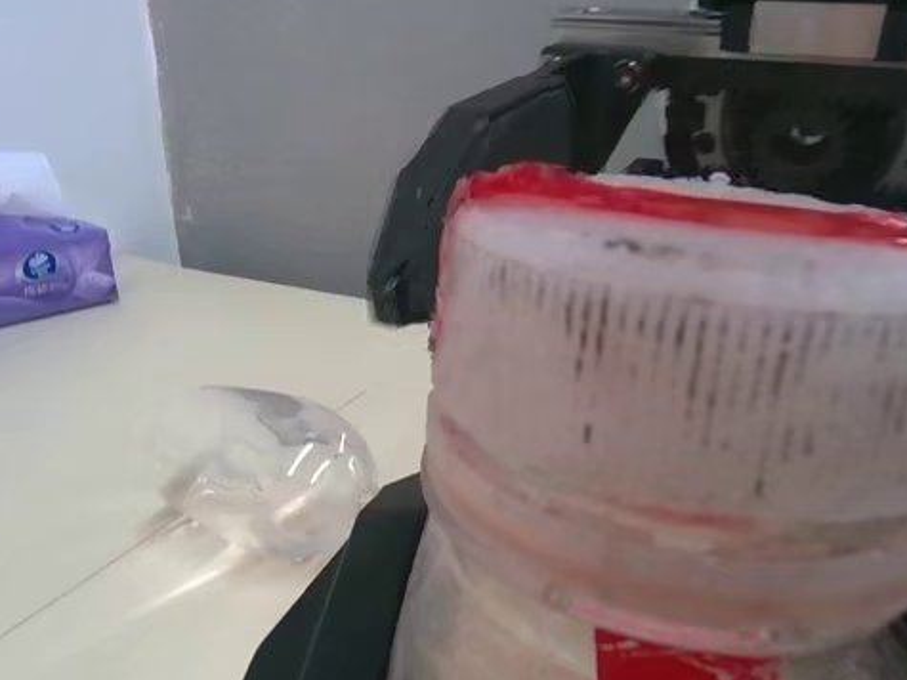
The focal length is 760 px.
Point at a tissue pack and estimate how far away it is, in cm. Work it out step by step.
Location: (8, 268)
Edge pixels: (10, 214), (30, 317)
Apparent size = √((30 − 10)² + (317 − 214)²) = 105 px
Actual size ≈ 7.7 cm
Depth = focal length × actual size ÷ apparent size = 760 × 7.7 ÷ 105 = 55.7 cm
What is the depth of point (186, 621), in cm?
28.0
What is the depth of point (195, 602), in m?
0.29
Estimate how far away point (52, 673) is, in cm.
25.4
